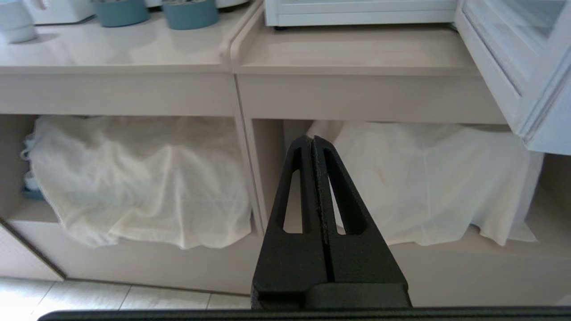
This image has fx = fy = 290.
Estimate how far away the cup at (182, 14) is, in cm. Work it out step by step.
True span: about 11.3 cm
Edge pixels: (164, 14), (217, 14)
Span in the image = 217 - 164 = 53 px
Depth = focal length * true span / span in the image = 290 * 11.3 / 53 = 61.8 cm
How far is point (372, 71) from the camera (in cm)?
44.3
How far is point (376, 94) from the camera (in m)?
0.473
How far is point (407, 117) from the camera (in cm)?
49.9
